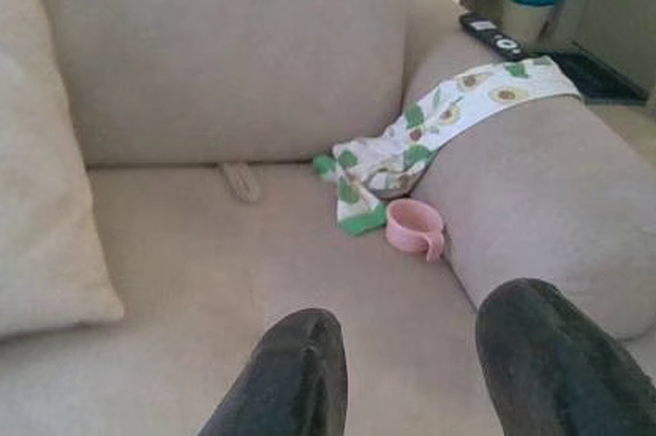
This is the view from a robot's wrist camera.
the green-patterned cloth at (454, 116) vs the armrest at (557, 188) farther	The green-patterned cloth
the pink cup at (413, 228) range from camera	83.2cm
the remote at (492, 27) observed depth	99.3cm
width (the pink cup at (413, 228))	7.6cm
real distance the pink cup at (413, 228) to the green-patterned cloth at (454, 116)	17.2cm
